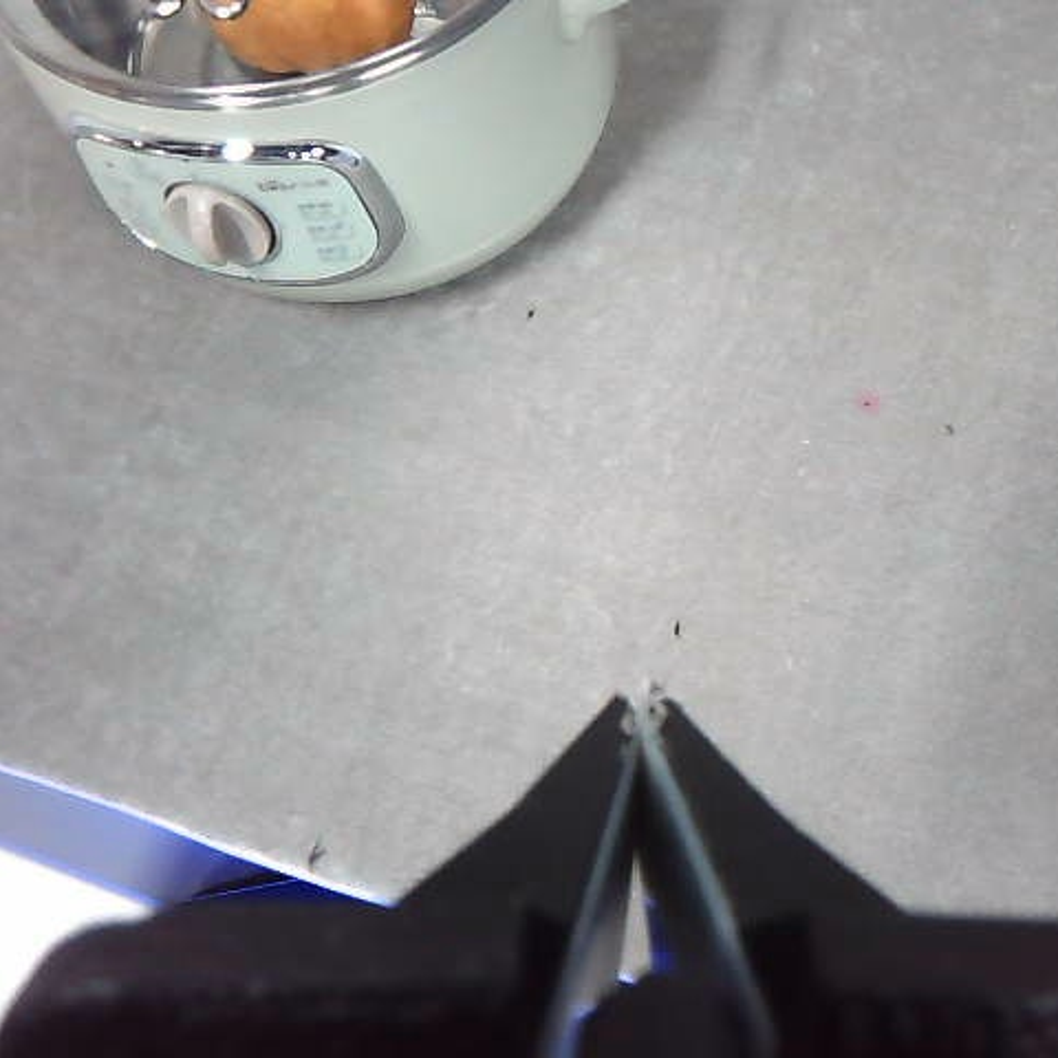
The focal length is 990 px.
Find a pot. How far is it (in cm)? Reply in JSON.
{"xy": [459, 157], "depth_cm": 38.5}
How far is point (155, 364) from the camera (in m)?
0.457
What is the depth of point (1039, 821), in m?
0.375
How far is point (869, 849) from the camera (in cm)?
37.4
